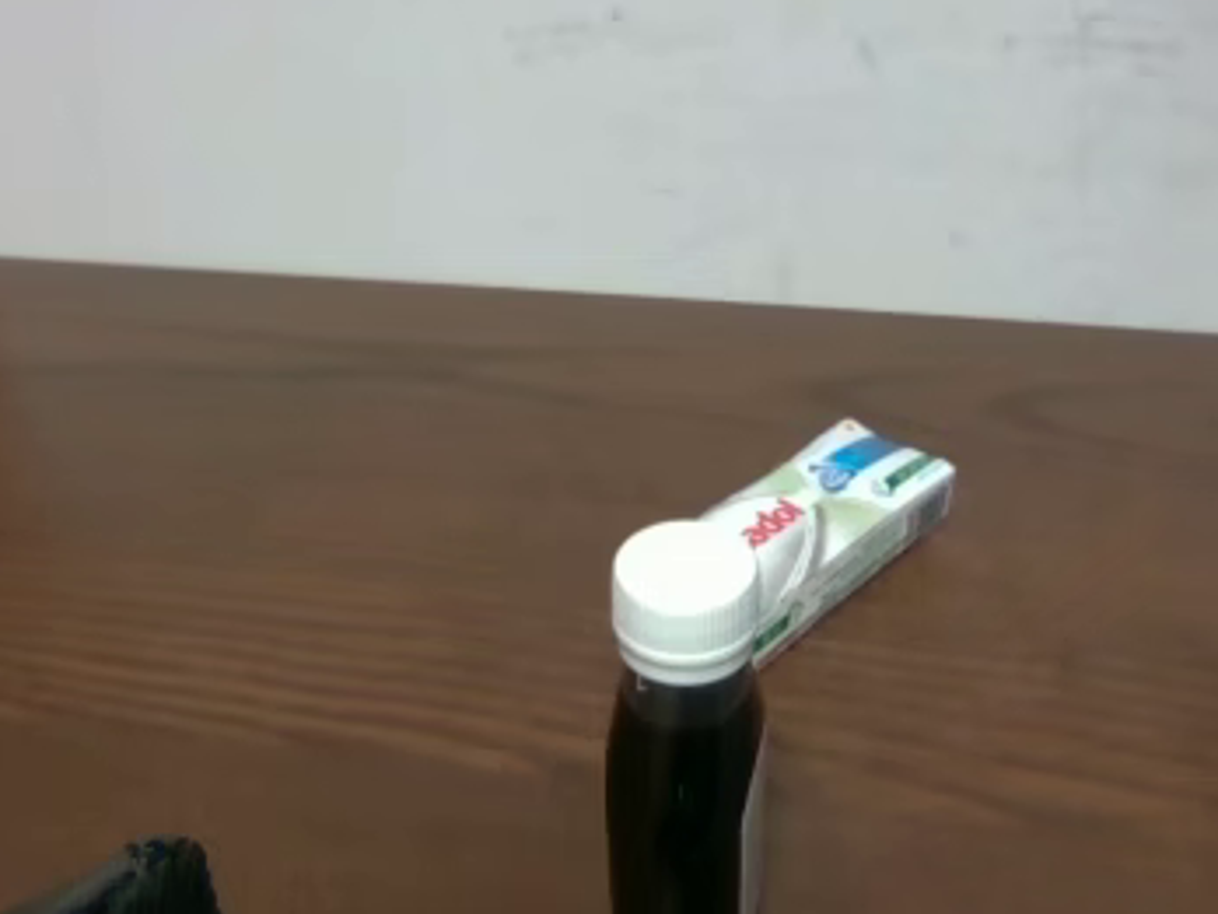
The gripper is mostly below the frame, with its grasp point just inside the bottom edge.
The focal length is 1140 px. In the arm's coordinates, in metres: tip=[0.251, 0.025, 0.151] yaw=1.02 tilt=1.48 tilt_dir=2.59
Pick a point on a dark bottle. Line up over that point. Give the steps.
Dark bottle: pixel (680, 800)
Going straight down, the gripper lands: below the image
Offset right in the image ~ -0.006 m
Offset up in the image ~ 0.108 m
Image right, in the arm's axes = (cos(yaw), sin(yaw)) = (cos(1.02), sin(1.02)) = (0.523, 0.852)
Image up, in the arm's axes = (-sin(yaw), cos(yaw)) = (-0.852, 0.523)
Move = offset right * image right + offset up * image up = -0.006 * (0.523, 0.852) + 0.108 * (-0.852, 0.523) = (-0.095, 0.051) m
Target = tip + move = (0.251, 0.025) + (-0.095, 0.051) = (0.156, 0.076) m
Length of the move = sqrt((-0.095)**2 + 0.051**2) = 0.108 m
Lined up before moving (within 0.02 m)? 0.108 >= 0.02, so no
